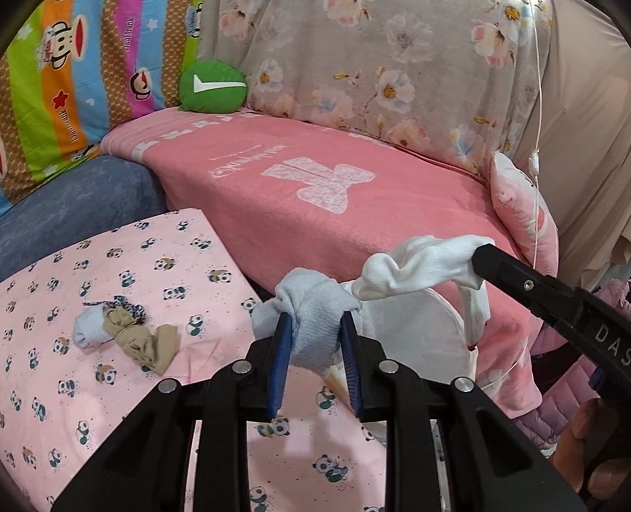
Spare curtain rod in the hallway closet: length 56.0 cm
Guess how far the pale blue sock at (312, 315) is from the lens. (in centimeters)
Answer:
11.5 centimeters.
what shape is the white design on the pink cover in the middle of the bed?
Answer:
a bow
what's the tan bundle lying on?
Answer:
It's on a pale pink surface printed with little pandas.
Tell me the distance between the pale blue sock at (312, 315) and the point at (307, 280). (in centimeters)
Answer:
2.0 centimeters.
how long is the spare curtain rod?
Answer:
56.0 cm
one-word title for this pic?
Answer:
Laundry
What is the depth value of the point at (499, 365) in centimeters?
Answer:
38.3 centimeters.
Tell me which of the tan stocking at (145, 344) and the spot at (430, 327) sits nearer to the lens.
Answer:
The tan stocking.
